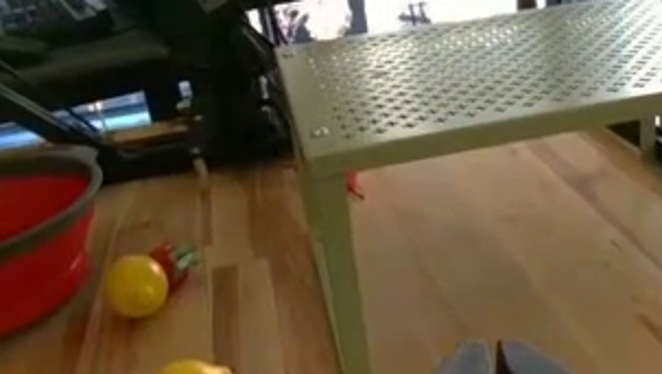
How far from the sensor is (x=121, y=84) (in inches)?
40.25

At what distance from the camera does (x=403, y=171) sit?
2.270ft

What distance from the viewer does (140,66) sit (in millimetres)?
1023

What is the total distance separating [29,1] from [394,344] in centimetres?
107.7

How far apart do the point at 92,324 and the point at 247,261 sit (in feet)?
0.396

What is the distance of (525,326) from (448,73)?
6.63 inches

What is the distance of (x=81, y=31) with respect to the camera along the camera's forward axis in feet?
3.652

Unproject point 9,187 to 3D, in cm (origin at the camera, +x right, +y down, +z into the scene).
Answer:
(-26.1, 0.2, 62.7)

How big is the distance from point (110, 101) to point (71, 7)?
0.775ft

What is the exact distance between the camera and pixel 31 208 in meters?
0.621

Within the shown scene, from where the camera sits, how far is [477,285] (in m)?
0.491

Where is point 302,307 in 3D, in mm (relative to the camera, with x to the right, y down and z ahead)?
(-18, 85, 502)

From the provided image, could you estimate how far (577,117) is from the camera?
361 millimetres

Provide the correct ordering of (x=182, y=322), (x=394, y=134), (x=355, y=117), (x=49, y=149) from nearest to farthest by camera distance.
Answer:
(x=394, y=134) < (x=355, y=117) < (x=182, y=322) < (x=49, y=149)

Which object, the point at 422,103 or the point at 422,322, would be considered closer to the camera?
the point at 422,103

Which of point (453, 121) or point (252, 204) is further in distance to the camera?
point (252, 204)

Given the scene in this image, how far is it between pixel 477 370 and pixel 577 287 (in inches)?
16.21

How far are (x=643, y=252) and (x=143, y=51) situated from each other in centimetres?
76.2

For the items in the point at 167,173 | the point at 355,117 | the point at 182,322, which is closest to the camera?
the point at 355,117

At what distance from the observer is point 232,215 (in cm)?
65.4

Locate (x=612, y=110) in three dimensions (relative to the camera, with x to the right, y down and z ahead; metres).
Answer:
(0.150, -0.041, 0.363)

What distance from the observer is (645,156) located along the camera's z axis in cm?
63.9

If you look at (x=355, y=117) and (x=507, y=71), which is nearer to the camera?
(x=355, y=117)
